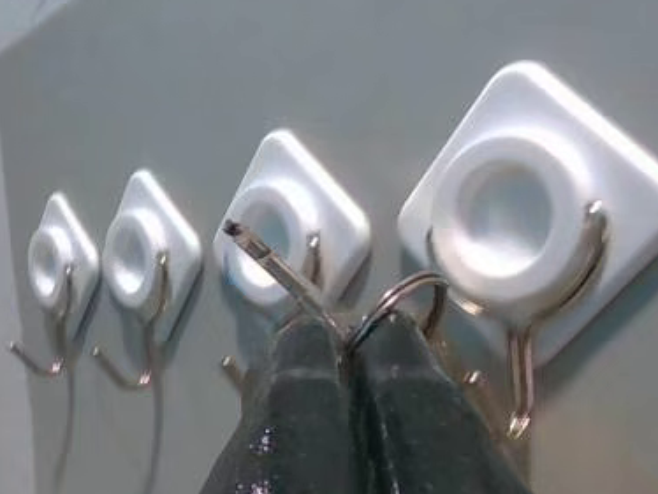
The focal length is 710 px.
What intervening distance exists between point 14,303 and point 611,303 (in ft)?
0.882

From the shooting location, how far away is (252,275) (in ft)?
0.607

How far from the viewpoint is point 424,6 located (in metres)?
0.148

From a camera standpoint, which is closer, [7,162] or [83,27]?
[83,27]

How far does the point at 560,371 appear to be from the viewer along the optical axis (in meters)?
0.129

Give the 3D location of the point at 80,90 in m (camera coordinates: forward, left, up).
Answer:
(0.259, 0.090, 0.057)

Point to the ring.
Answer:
[389, 301]

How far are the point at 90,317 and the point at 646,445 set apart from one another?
20.0 cm

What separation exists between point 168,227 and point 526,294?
11.8 cm

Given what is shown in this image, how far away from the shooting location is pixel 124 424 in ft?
0.798

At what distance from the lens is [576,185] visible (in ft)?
0.393

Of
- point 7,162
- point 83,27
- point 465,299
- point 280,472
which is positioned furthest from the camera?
point 7,162

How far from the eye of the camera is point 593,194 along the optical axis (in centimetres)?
12.1

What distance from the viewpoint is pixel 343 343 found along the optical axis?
0.318 ft

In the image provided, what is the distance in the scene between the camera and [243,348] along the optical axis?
0.638 ft

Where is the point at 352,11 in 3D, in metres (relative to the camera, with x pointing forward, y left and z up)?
(0.162, -0.005, 0.052)

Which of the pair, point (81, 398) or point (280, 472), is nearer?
point (280, 472)

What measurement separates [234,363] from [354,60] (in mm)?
87
